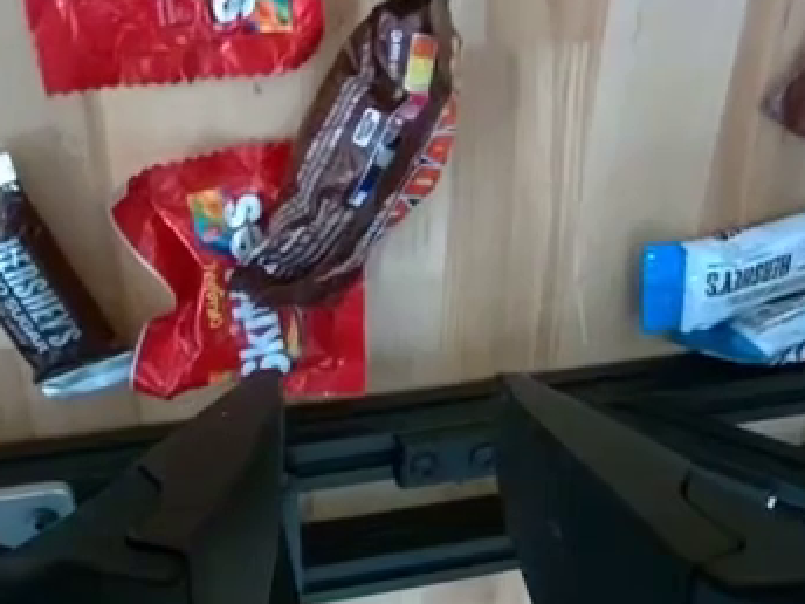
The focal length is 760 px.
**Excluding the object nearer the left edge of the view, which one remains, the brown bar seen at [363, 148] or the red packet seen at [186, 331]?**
the brown bar

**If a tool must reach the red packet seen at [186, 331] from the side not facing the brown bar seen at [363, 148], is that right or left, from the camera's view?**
left

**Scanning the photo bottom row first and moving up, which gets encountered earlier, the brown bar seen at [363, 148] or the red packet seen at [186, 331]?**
the red packet

